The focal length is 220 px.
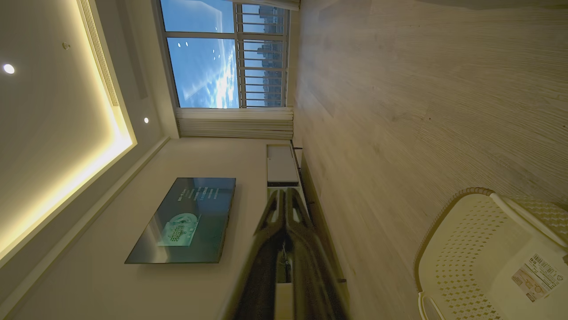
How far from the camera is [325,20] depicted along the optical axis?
6.140 ft

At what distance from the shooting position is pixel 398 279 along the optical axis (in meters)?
0.858

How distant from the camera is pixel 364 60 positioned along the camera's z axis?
113.4 centimetres

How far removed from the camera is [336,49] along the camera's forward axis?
159.0 centimetres

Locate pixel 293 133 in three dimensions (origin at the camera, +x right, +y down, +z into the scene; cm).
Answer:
(18.5, -49.3, 395.1)

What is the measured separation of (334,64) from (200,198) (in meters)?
1.855

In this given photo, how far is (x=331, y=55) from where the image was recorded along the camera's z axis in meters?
1.731

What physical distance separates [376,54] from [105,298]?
2.335 metres

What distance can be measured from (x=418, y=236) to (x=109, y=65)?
3.768 meters

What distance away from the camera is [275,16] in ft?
11.847

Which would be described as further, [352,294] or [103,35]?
[103,35]

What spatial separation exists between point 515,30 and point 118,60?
3989mm

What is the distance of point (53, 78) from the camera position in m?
2.327

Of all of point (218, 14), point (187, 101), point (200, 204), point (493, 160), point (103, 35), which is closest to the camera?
point (493, 160)

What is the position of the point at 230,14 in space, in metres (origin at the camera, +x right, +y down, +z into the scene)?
(-0.875, -2.387, 3.577)

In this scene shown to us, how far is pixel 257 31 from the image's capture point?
12.160 feet

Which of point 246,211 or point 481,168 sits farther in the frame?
point 246,211

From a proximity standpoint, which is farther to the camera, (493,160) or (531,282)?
(493,160)

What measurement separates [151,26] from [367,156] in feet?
12.416

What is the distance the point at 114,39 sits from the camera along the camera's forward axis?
2968 millimetres

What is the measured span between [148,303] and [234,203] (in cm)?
115.9

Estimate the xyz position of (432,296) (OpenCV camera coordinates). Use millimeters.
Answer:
(331, 300, 486)

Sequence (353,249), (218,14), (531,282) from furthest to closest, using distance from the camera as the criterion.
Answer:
(218,14)
(353,249)
(531,282)
